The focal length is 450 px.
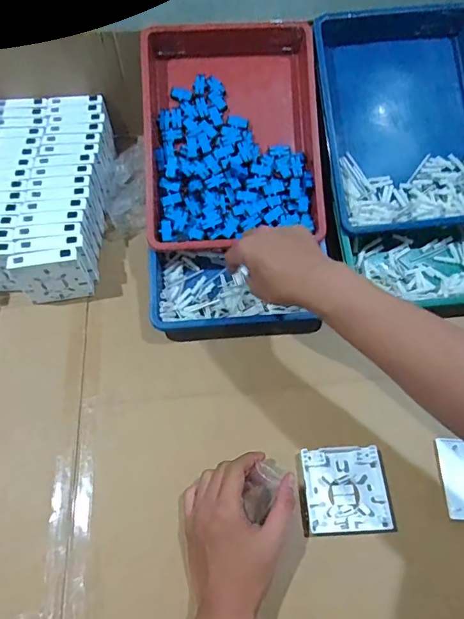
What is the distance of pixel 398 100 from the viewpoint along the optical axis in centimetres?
65.4

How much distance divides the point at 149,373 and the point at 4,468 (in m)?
0.198

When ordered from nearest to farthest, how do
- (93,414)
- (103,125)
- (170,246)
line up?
(93,414) → (170,246) → (103,125)

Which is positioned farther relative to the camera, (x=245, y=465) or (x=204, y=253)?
(x=204, y=253)

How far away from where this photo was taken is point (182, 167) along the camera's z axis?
2.030 ft

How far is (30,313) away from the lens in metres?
0.622

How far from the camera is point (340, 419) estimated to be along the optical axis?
54.2cm

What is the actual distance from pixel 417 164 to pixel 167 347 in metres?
0.436

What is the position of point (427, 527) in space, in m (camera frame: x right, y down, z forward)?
(0.210, 0.234, 0.481)

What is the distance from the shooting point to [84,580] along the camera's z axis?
468mm

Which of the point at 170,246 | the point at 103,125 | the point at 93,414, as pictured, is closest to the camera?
the point at 93,414

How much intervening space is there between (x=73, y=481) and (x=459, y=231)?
0.608 meters

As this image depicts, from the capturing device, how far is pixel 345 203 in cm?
61.3

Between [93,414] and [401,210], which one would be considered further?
[401,210]

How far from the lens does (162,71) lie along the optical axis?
645 millimetres

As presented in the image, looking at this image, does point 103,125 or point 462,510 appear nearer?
point 462,510

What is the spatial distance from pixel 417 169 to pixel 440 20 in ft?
0.688

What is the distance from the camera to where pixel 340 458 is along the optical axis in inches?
20.04

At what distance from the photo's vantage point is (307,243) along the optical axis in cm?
45.0

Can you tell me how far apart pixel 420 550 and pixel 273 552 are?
0.553 ft

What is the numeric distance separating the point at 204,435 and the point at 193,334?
132 millimetres

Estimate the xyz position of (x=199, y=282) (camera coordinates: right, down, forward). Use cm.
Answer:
(-4.5, -3.8, 61.9)

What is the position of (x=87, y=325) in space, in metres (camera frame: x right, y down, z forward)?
(-0.197, 0.022, 0.610)
